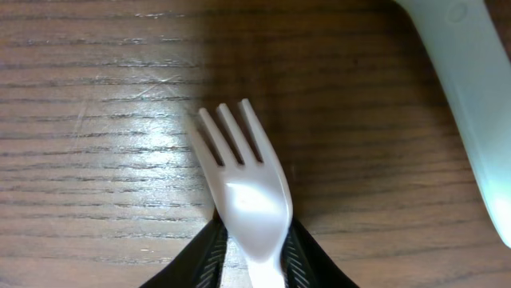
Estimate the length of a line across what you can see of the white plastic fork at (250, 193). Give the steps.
Real size ≈ 2.5 cm
Endpoints: (217, 207), (286, 180)
Size in the image = sqrt((286 - 217)^2 + (207 - 180)^2) = 74 px
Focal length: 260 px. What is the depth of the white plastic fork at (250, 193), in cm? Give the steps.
Depth = focal length * real size / size in the image = 260 * 2.5 / 74 = 8.8 cm
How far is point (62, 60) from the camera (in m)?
0.069
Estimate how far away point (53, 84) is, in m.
0.072
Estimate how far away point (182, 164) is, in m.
0.083
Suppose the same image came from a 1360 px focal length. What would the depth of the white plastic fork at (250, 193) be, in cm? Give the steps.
Depth = focal length * real size / size in the image = 1360 * 2.5 / 74 = 45.9 cm
